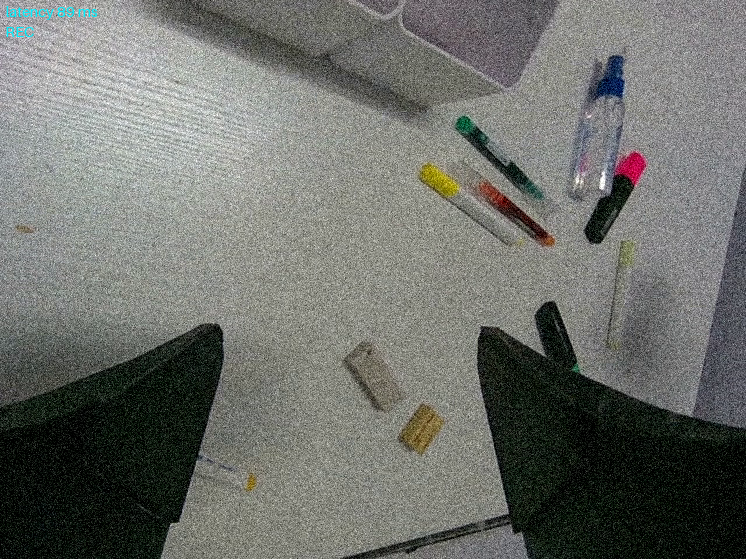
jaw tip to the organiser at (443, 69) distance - 181 mm.
